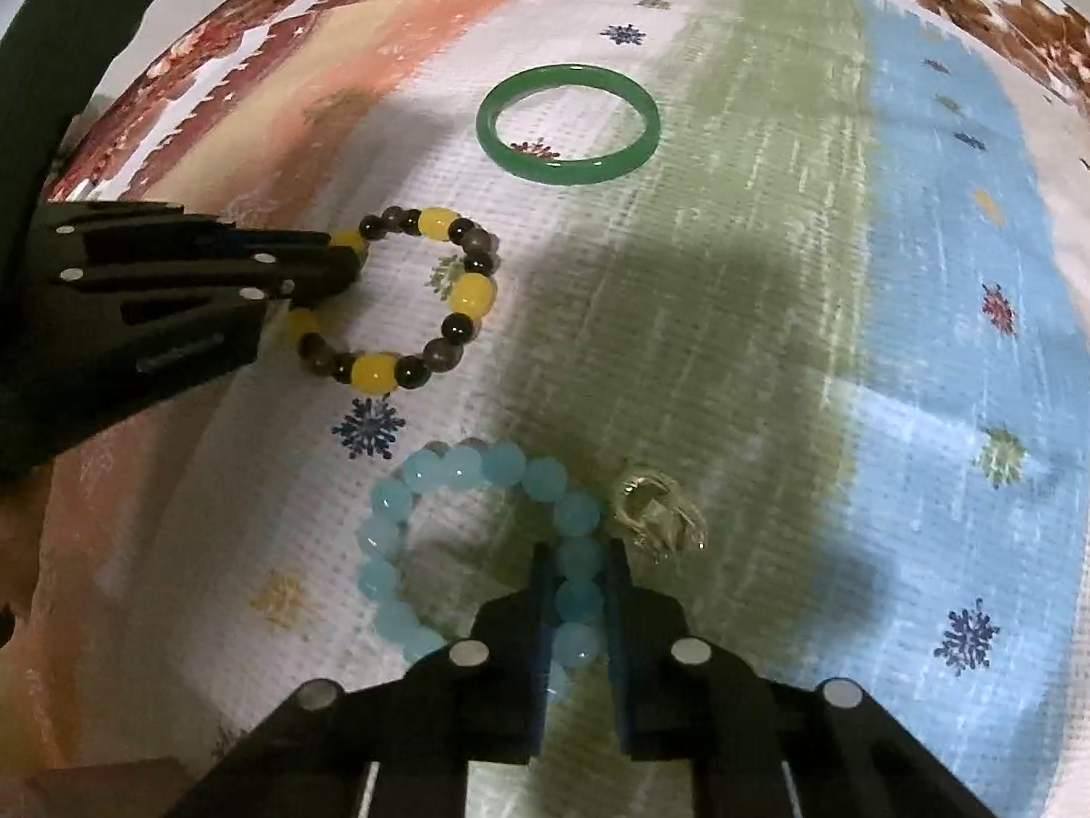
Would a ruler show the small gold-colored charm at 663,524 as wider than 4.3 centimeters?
No

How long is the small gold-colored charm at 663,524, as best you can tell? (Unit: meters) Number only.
0.025

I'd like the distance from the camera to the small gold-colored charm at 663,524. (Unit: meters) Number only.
0.120

